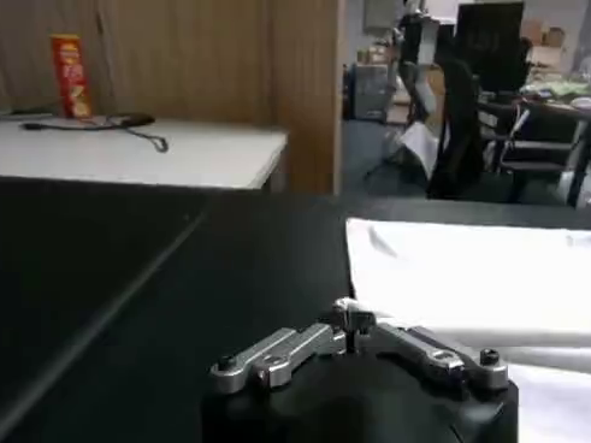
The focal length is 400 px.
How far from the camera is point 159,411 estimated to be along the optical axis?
233 millimetres

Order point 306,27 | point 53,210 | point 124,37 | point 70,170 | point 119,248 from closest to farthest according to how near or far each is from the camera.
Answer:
point 119,248 < point 53,210 < point 70,170 < point 306,27 < point 124,37

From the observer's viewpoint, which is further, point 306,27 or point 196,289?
point 306,27

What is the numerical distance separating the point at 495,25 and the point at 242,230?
7.195 feet

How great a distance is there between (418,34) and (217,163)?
9.098 feet

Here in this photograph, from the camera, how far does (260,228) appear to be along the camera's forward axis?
0.47m

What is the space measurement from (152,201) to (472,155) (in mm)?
1348

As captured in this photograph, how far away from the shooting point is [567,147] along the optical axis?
11.085 feet

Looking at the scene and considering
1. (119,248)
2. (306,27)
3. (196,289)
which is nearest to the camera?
(196,289)

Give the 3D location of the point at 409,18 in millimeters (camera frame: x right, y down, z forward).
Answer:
(886, -1567, 2992)

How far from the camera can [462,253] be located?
40.6 cm

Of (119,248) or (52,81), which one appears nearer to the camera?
(119,248)

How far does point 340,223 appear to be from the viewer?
48.0 cm

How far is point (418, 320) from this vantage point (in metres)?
0.30

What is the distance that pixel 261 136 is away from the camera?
1.01 meters

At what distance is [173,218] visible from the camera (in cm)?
49.3

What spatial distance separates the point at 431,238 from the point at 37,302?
14.75 inches

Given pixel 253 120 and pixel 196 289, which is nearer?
pixel 196 289

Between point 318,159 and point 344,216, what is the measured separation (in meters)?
0.59

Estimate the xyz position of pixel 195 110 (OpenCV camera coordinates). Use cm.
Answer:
(-33.1, -37.3, 135.9)

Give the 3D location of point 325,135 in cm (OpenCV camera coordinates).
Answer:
(7.9, -22.1, 101.7)

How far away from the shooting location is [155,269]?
381 mm

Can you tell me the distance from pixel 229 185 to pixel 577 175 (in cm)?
242.3
